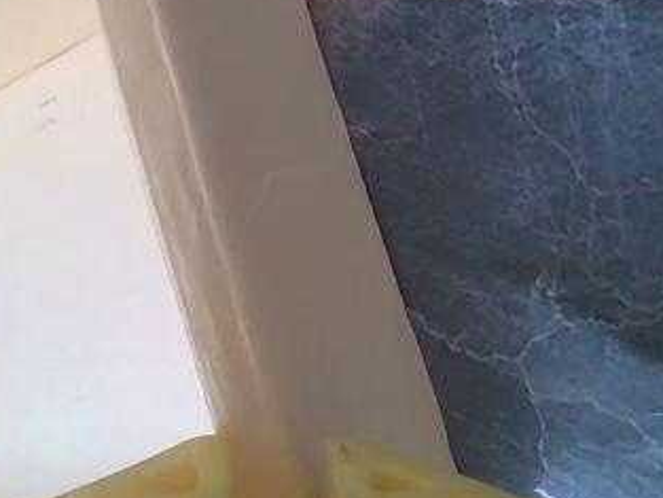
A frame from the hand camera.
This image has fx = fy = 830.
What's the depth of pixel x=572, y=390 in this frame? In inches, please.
5 inches

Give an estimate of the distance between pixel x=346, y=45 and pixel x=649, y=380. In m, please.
0.06 metres

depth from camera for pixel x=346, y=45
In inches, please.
5 inches

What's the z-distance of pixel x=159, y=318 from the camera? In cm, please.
15 centimetres

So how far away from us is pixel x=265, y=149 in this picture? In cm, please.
10 centimetres

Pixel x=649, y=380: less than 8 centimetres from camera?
nope

